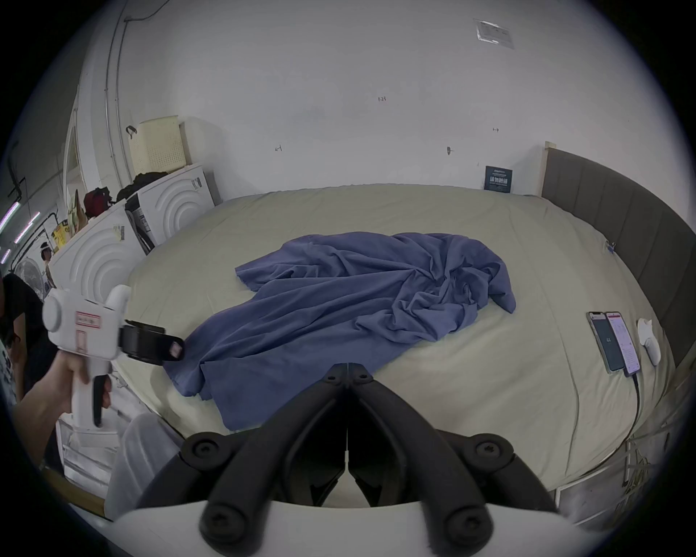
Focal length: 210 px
How far is pixel (383, 312) from where the picture was taken? I need it in centimeters. No need to be exact. Spell it out. Answer: Twenty-nine centimetres
Tell me which of pixel (175, 313) and the dark card sits nearer to the lens. If something is missing from the image, reply "skip". Answer: Pixel (175, 313)
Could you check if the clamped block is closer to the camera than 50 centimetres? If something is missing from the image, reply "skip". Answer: skip
